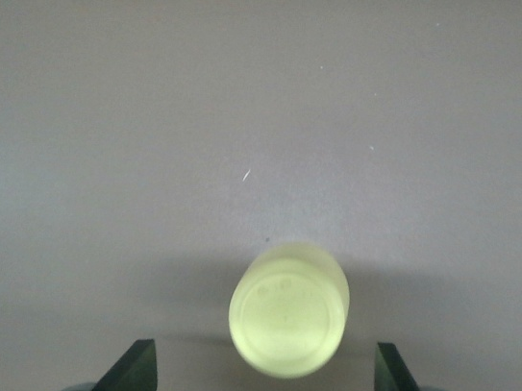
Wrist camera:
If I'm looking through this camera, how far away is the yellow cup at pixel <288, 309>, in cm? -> 17.2 centimeters
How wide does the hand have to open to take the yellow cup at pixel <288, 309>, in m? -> 0.056 meters
